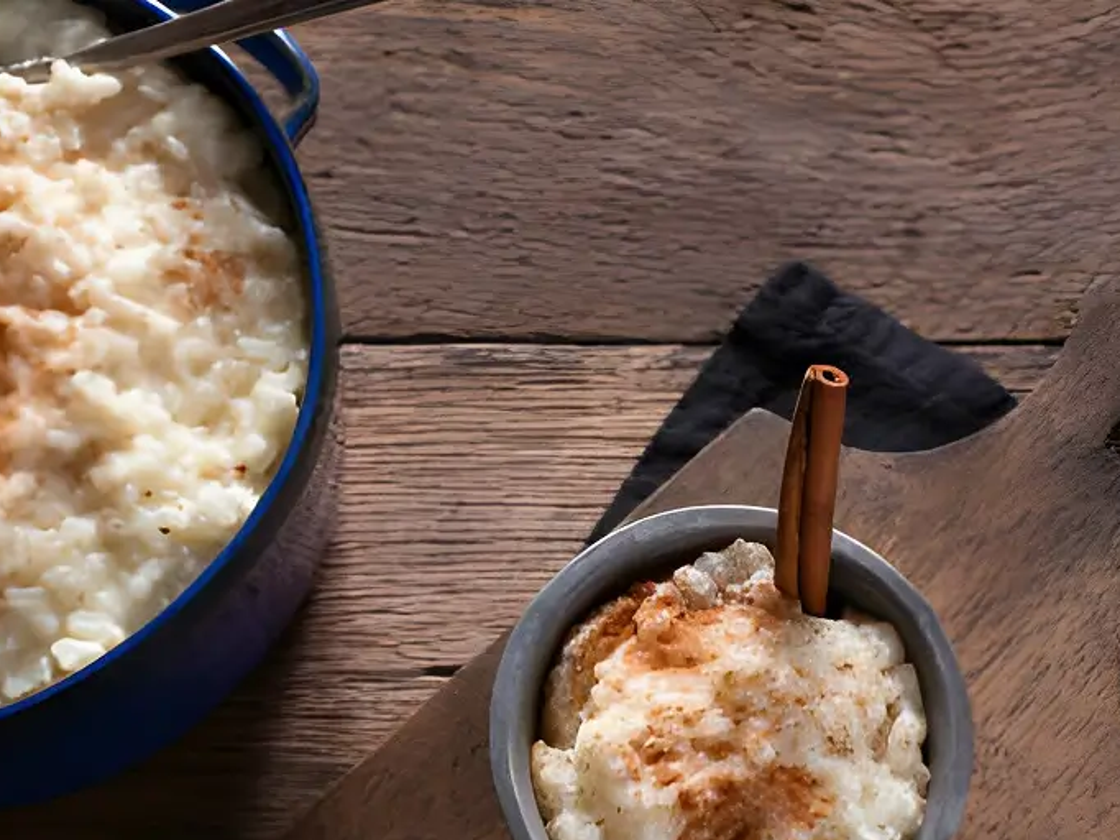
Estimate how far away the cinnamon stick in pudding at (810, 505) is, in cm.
89.8
